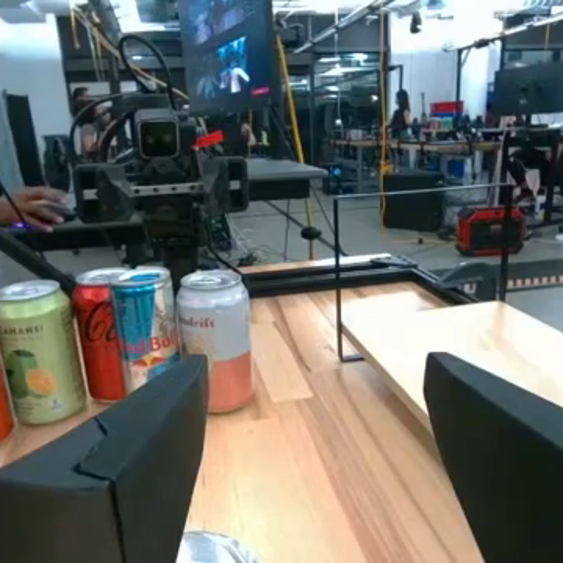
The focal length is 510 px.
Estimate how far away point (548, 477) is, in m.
0.066
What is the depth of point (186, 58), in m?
1.490
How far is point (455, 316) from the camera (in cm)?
54.6
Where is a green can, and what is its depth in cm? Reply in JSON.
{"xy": [33, 313], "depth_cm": 43.0}
